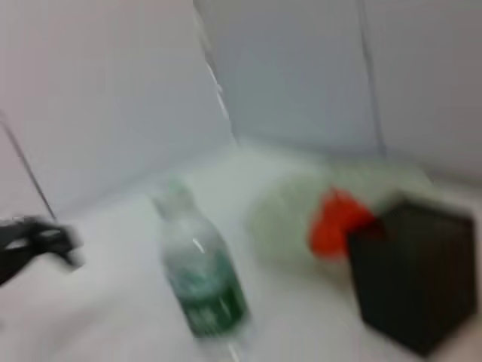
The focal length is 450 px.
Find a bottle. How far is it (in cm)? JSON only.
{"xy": [199, 271], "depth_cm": 39.2}
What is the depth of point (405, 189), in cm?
59.1
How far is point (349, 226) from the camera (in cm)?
38.7
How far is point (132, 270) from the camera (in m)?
0.645
